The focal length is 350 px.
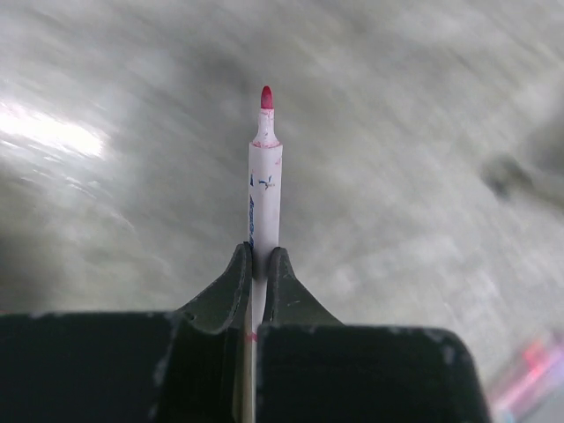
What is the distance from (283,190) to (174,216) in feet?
0.19

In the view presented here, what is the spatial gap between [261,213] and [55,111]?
9.4 centimetres

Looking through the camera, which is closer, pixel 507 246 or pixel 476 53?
pixel 476 53

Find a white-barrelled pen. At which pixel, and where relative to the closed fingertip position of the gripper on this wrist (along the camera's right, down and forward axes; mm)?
(264, 190), offset (0, -26, -21)

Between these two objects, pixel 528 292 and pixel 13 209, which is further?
pixel 528 292

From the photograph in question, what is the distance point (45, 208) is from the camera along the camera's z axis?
15.5cm

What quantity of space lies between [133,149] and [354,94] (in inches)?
4.39

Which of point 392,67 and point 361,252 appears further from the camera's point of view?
point 361,252

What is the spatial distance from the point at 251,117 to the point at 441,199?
143mm

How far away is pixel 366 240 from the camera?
22.5 centimetres

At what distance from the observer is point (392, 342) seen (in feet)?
0.10

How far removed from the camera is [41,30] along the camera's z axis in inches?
4.97

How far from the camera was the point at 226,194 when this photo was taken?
0.18m

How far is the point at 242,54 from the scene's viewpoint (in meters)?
0.15

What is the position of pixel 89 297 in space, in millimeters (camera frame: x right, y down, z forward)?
(-102, 44, 182)

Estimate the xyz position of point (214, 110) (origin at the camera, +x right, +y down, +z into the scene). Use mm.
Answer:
(-31, -48, 159)

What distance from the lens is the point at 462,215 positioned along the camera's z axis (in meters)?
0.24

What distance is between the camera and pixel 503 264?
0.29 metres
